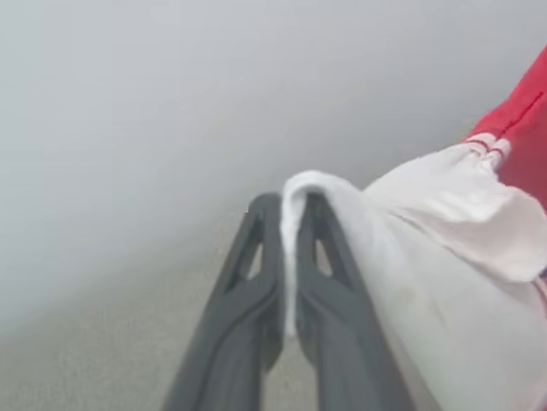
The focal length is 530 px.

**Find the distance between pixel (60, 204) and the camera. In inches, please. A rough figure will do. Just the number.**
25

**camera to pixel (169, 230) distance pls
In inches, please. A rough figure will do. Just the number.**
28

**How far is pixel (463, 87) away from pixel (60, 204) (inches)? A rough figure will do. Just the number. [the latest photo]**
22

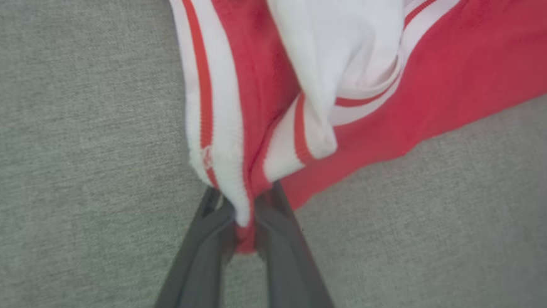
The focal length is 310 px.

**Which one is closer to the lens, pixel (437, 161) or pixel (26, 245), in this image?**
pixel (26, 245)

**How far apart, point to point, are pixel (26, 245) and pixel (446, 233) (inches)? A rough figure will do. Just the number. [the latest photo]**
7

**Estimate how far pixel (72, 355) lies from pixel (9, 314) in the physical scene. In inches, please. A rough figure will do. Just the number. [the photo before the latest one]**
11

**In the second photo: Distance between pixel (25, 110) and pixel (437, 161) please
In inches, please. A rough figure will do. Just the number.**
8

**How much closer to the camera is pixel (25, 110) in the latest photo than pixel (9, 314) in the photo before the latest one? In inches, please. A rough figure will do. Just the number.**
22

